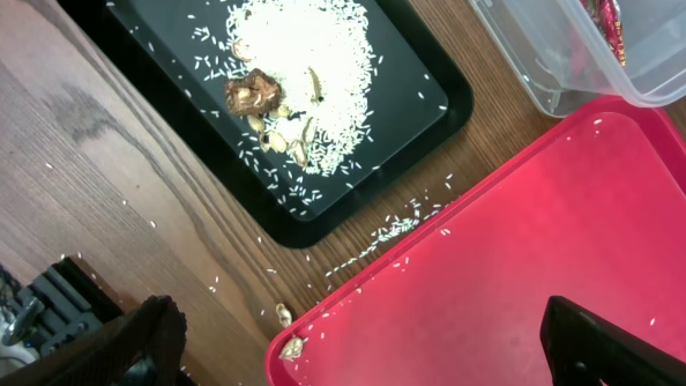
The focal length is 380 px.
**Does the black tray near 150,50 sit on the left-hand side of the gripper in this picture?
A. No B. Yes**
B.

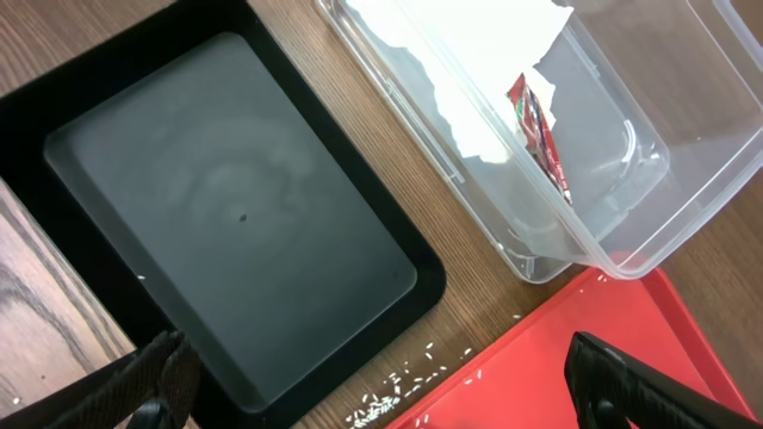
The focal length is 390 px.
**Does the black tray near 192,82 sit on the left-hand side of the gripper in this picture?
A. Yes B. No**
A.

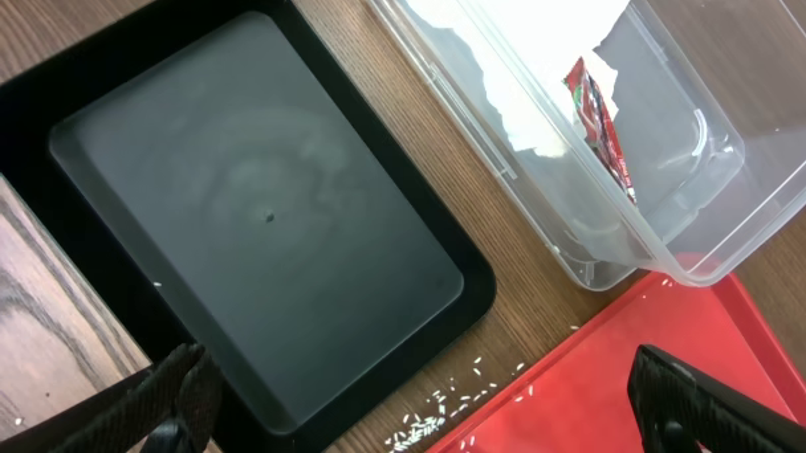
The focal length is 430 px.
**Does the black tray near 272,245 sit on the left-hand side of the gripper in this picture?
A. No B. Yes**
B.

